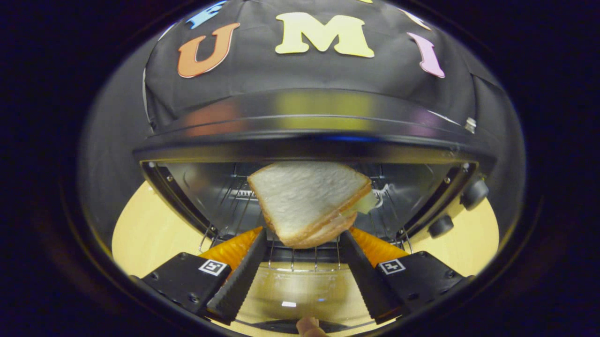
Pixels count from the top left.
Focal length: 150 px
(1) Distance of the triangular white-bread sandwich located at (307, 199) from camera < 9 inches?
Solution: yes
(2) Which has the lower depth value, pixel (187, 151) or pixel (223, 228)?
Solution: Pretty sure it's pixel (187, 151).
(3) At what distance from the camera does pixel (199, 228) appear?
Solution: Pixel (199, 228) sits about 5.6 inches away.
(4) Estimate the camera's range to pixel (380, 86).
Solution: Somewhere near 15.5 inches.
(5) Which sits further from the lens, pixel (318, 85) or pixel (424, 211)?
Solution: Pixel (318, 85) is further.
